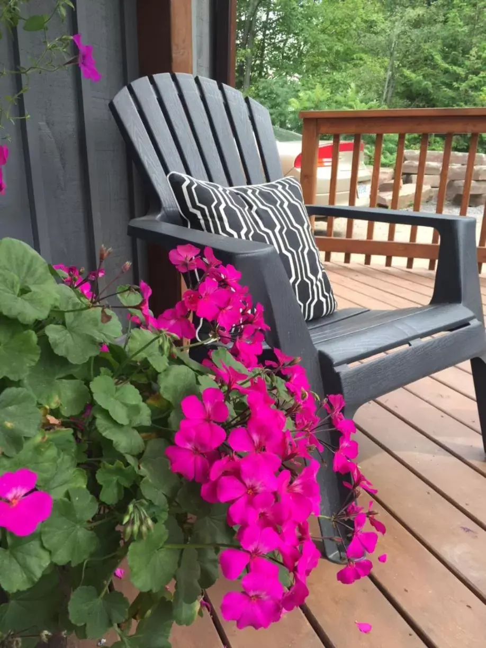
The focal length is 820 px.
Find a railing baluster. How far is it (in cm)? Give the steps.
Location: (442, 188)
Endpoints: (431, 269), (450, 133)
Apparent span = √((450 - 431)² + (269 - 133)²) = 137 px
Actual span ≈ 71.4 cm
Depth = focal length × actual span / apparent span = 820 × 71.4 / 137 = 427.4 cm
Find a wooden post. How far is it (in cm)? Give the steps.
Location: (309, 162)
Endpoints: (311, 118), (312, 230)
Apparent span = √((312 - 311)² + (230 - 118)²) = 112 px
Actual span ≈ 56.8 cm
Depth = focal length × actual span / apparent span = 820 × 56.8 / 112 = 415.9 cm
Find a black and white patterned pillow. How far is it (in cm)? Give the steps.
Location: (262, 226)
Endpoints: (172, 171), (335, 304)
Apparent span = √((335 - 172)² + (304 - 171)²) = 210 px
Actual span ≈ 59.6 cm
Depth = focal length × actual span / apparent span = 820 × 59.6 / 210 = 232.7 cm
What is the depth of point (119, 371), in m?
1.43
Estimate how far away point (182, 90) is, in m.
2.49
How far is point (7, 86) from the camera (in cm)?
215.1
